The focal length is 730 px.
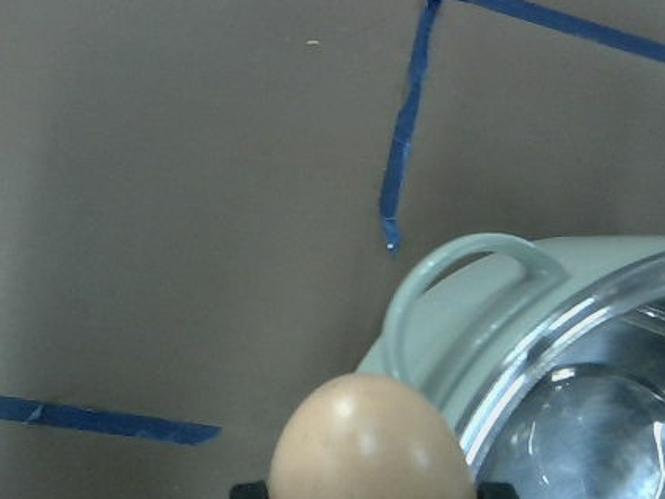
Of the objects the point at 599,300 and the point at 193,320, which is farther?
the point at 193,320

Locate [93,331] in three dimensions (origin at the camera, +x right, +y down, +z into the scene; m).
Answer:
(-0.107, 0.037, 0.322)

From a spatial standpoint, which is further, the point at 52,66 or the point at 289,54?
the point at 289,54

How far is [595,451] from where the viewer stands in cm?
34.3

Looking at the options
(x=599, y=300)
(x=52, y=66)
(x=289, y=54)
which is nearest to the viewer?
(x=599, y=300)

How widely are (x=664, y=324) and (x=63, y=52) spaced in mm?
292

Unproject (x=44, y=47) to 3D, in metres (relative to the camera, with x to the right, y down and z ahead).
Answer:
(-0.128, -0.089, 0.321)

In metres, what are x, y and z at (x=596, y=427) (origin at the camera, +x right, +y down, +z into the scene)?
(0.124, 0.084, 0.343)

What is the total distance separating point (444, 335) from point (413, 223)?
0.312 ft

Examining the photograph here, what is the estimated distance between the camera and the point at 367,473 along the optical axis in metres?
0.14

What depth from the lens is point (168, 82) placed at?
1.096ft

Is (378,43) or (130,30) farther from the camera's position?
(378,43)

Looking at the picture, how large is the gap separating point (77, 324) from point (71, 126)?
8.8cm

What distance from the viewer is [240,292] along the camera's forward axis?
1.109 ft

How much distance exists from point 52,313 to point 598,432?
10.12 inches

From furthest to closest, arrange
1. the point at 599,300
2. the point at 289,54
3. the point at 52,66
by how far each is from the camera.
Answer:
the point at 289,54, the point at 52,66, the point at 599,300

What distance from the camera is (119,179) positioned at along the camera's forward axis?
32.7cm

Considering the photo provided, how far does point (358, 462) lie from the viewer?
0.14 m

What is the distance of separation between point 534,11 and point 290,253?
179 mm

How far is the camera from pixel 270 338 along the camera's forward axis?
1.118 feet

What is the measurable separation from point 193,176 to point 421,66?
0.13 metres

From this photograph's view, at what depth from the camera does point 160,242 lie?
33.0 cm

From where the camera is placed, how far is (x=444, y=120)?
366 millimetres
